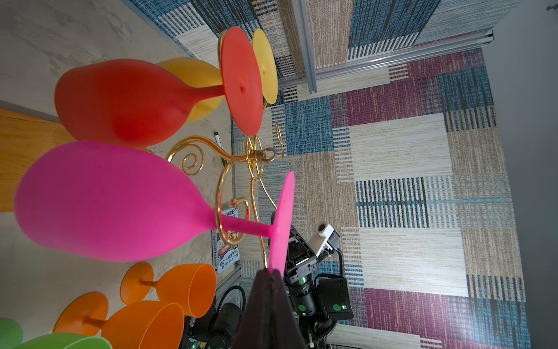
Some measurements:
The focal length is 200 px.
> Measure pixel 266,170 to pixel 349,67, straight line.
A: 51cm
B: 23cm
A: 51cm
> At what distance from the camera does pixel 436,248 appear?
A: 65cm
B: 14cm
C: 30cm
A: 65cm
> Tell me the distance from the viewpoint to pixel 291,147.
A: 150cm
B: 268cm
C: 46cm
D: 83cm
D: 83cm
> please estimate depth for pixel 266,170
A: 738cm
B: 361cm
C: 86cm
D: 177cm
C: 86cm
